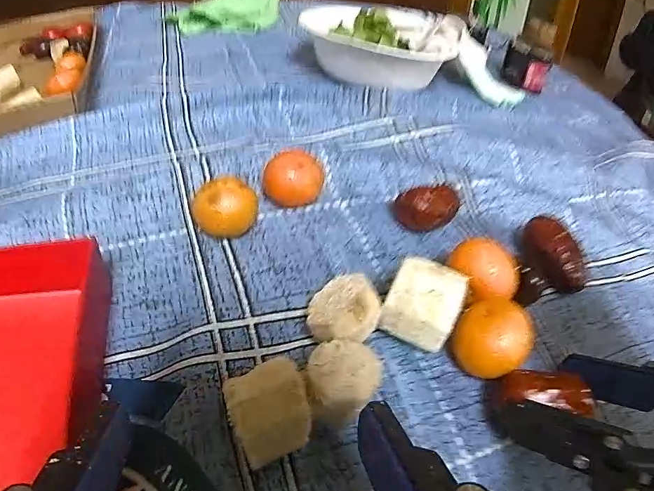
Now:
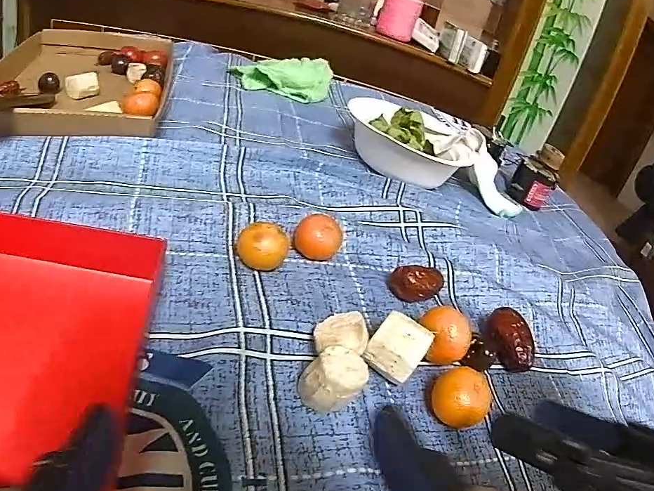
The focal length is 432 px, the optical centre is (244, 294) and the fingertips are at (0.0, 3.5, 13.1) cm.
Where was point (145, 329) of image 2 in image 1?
[93, 353]
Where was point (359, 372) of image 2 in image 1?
[378, 348]
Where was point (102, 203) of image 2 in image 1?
[31, 208]
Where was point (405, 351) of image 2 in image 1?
[431, 314]
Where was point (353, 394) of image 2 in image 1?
[376, 377]
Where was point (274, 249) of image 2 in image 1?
[237, 207]
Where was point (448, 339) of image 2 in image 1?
[488, 278]
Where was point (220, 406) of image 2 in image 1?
[205, 436]
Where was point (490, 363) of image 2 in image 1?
[539, 291]
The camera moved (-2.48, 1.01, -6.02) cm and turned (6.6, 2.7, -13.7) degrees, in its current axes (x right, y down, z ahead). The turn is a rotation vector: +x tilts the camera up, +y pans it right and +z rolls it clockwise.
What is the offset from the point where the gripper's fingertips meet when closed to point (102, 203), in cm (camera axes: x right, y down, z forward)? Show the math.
In image 1: (31, 208)
Lens distortion: too large to triangulate
Depth ≈ 29.0 cm
Right of the camera ≈ -10.1 cm
Down from the camera ≈ -6.5 cm
From the fingertips = (right, down, depth) − fingertips = (-10.1, -6.5, 29.0) − (0.0, 3.5, 13.1) = (-10.1, -10.0, 15.9) cm
Between the fingers? no
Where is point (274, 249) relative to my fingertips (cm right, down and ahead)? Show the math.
In image 1: (237, 207)
Lens distortion: small
With the camera's turn undone = (237, 207) rotated by (-6.6, -2.7, 13.7) degrees = (232, 256)
Disparity in x = 232 − 274 = -42 px
Pixels from centre = 232 − 244 = -12 px
Depth = (focal length × move right − pixels from centre × move ahead) ÷ disparity = (432 × (-2.48) − (-12) × (-6.02)) ÷ (-42) = (-1071.36 − 72.24) ÷ (-42) = -1143.6 ÷ (-42) = 27.2 cm
Right of the camera = (x − centre x) × depth ÷ focal length = (274 − 244) × 27.2 ÷ 432 = 1.9 cm
Down from the camera = (y − centre y) × depth ÷ focal length = (249 − 294) × 27.2 ÷ 432 = -2.8 cm
From the fingertips = (right, down, depth) − fingertips = (1.9, -2.8, 27.2) − (0.0, 3.5, 13.1) = (1.9, -6.3, 14.1) cm
Between the fingers? no
